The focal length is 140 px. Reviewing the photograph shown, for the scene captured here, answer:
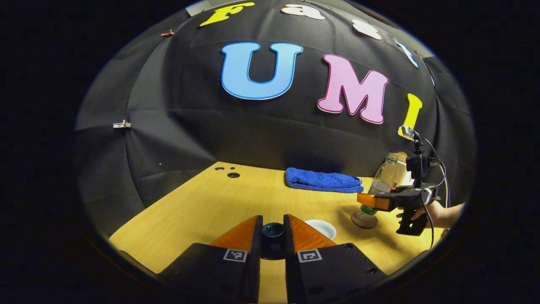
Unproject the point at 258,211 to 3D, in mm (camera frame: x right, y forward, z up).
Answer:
(-42, 356, -180)

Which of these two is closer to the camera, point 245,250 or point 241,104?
point 245,250

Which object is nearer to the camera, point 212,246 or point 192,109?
point 212,246

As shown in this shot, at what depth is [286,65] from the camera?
434mm

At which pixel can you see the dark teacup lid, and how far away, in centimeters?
(272,231), 10.7 centimeters

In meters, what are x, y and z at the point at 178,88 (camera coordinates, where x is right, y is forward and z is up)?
(-0.453, 0.460, 0.365)

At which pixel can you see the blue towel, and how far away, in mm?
[322, 180], 587 mm

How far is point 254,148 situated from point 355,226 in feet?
1.794

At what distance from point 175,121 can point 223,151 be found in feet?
1.042

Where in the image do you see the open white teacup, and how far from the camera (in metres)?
(321, 228), 0.244 metres

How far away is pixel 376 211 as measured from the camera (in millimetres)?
268

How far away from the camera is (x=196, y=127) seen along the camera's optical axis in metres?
0.579

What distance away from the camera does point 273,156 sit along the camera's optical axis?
653 millimetres

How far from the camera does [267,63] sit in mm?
433

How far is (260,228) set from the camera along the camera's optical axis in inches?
4.05

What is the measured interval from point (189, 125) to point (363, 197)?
0.751 metres

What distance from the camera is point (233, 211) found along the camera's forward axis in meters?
0.337

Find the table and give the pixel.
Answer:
(211, 206)

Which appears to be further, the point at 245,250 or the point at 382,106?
the point at 382,106

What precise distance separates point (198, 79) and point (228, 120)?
0.273 metres

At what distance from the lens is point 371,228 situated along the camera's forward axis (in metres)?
0.252

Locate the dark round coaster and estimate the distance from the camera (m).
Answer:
[363, 223], 0.277 m
